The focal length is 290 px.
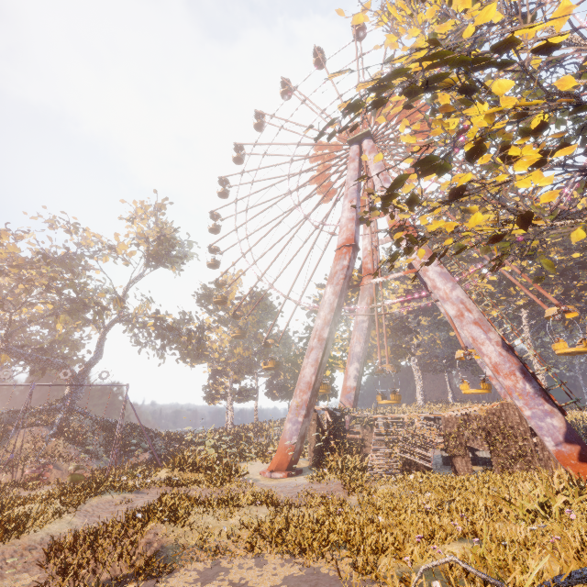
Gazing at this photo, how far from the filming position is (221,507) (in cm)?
1112

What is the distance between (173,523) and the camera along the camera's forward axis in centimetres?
956

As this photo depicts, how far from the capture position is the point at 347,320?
38.2m

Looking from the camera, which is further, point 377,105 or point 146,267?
point 146,267

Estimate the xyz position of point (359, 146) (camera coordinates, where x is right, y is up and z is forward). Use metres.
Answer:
(6.18, 13.68, 27.27)

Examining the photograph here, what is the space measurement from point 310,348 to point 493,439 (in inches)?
446

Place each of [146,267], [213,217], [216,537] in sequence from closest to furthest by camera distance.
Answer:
[216,537] < [213,217] < [146,267]

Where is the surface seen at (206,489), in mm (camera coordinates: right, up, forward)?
(-4171, -9424, 14125)

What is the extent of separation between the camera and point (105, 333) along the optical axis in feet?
125

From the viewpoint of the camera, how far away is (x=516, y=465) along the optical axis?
14.8 m

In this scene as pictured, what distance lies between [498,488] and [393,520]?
19.5 ft

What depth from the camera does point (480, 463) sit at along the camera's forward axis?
18609 mm

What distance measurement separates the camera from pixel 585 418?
115 ft

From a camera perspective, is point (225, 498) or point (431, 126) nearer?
point (431, 126)

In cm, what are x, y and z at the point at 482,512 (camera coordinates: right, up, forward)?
(637, -735, 987)

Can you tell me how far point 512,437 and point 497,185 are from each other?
14756mm

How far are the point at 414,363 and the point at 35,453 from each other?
66.0 meters

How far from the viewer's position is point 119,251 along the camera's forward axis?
38.8 metres

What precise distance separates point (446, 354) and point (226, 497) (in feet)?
235

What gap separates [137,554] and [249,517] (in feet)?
12.8

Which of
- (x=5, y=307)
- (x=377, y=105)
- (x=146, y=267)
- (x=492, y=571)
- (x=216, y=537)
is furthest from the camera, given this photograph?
(x=5, y=307)

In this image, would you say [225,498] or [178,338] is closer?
[225,498]

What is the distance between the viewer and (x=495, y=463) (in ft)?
49.8
